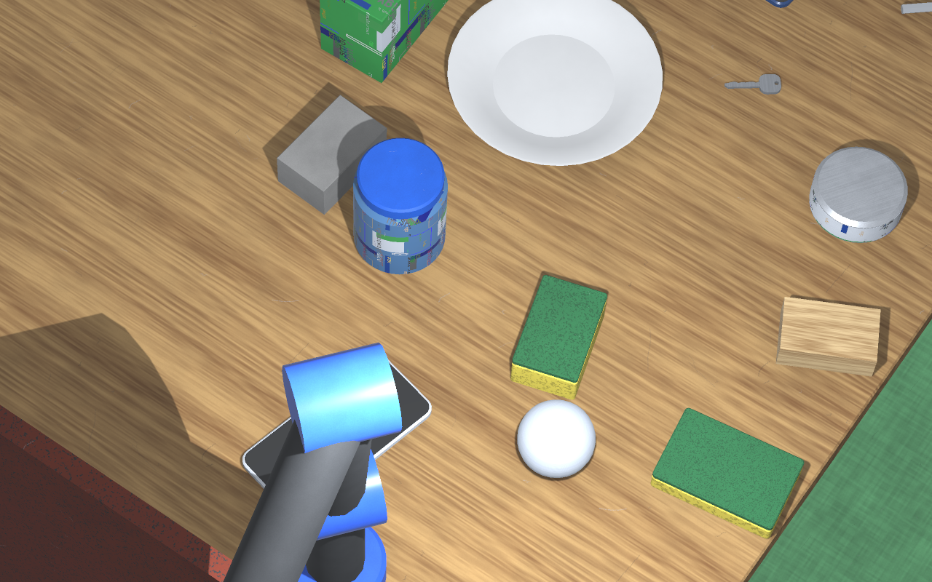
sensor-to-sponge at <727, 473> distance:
2.36 m
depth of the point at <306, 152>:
2.48 m
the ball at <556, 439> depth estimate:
2.33 m
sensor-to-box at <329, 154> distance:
2.48 m
